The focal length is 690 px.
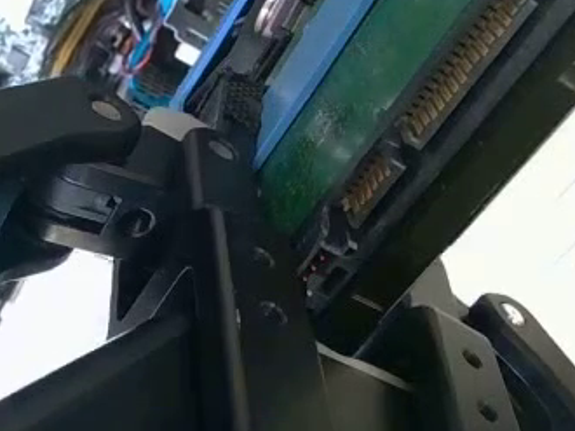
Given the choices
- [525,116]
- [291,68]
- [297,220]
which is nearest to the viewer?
[525,116]

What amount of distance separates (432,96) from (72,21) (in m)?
0.256

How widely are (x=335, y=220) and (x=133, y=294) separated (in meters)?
0.034

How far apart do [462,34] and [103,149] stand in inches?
2.10

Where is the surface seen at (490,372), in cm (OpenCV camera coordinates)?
(2.7, 2.1, 9.6)

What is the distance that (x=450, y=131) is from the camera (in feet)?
0.314

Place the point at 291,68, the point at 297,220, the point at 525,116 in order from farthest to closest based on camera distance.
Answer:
the point at 291,68
the point at 297,220
the point at 525,116

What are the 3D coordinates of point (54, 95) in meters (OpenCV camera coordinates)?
(-0.035, -0.018, 0.101)

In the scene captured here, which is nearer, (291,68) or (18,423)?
(18,423)

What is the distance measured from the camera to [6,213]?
94mm

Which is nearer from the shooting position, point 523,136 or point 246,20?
point 523,136

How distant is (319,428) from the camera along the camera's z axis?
71 millimetres

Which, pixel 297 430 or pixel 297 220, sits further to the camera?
pixel 297 220

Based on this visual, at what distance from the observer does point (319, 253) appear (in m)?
0.106

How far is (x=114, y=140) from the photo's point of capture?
101 mm

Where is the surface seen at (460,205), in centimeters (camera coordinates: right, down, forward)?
(2.4, -0.2, 9.9)

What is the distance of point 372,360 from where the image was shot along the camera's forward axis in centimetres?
11.2

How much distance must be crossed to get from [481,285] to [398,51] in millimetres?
463

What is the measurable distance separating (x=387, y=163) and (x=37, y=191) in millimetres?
51

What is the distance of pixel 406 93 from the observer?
0.325 ft

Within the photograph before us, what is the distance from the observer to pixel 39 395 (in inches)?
2.63

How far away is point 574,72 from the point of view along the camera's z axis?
0.088m

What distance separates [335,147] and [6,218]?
0.051m
